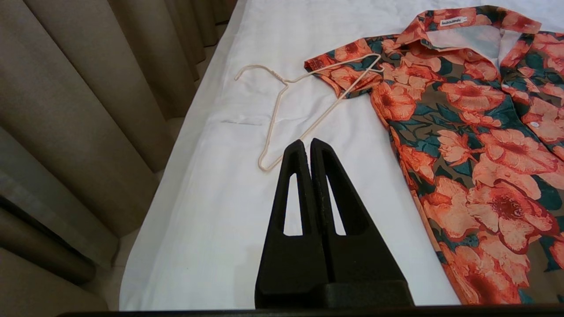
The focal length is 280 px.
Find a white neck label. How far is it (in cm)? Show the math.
Pixel: (457, 20)
Edges: (440, 23), (467, 18)
Size in pixels = √((467 - 440)² + (23 - 18)²) = 27 px
Actual size ≈ 6.3 cm
Distance from the camera = focal length × actual size / size in pixels = 280 × 6.3 / 27 = 65.3 cm
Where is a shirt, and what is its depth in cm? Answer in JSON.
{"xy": [465, 93], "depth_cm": 51.4}
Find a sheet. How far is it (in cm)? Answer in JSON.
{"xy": [194, 256], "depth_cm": 30.9}
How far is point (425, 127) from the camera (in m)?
0.459
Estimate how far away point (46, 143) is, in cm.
59.0
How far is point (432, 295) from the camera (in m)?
0.289
